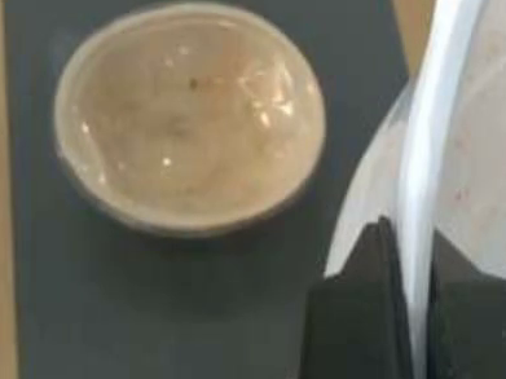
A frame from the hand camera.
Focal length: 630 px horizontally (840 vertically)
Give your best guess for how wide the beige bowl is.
Close to 8.2 inches.

